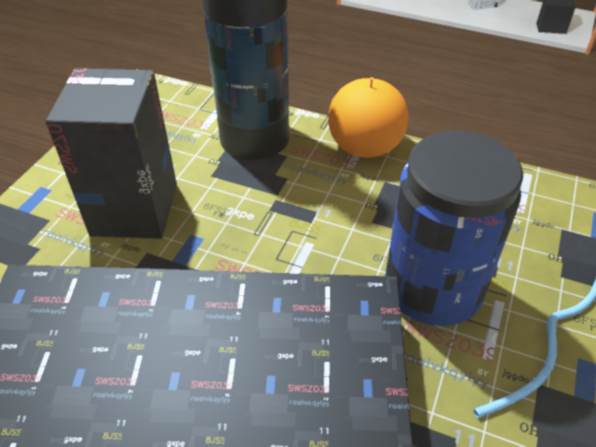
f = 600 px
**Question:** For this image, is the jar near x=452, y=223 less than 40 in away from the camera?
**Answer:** Yes

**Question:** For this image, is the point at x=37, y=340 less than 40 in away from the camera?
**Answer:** Yes

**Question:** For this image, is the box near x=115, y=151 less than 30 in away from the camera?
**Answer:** Yes

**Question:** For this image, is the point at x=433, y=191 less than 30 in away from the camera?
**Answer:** Yes

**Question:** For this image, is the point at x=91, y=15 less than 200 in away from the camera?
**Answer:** Yes

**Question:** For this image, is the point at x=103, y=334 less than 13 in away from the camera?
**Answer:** No

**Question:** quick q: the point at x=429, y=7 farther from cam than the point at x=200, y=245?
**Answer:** Yes

